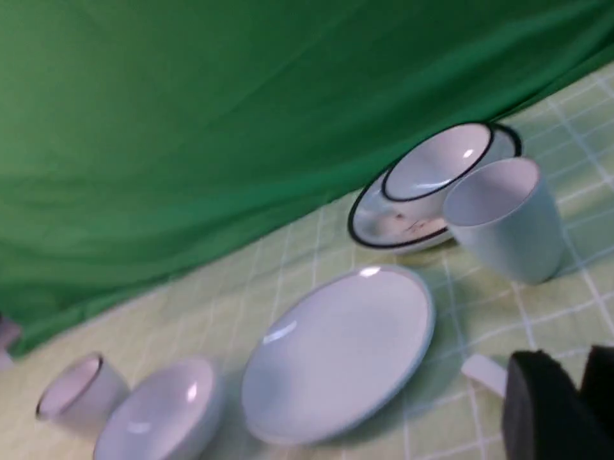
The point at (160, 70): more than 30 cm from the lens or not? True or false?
true

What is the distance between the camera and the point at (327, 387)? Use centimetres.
approx. 45.2 cm

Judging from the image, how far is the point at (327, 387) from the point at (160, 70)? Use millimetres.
approx. 418 mm

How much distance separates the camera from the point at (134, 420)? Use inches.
approx. 21.2 in

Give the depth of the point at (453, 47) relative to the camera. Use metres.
approx. 0.613 m

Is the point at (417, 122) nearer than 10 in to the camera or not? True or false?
false

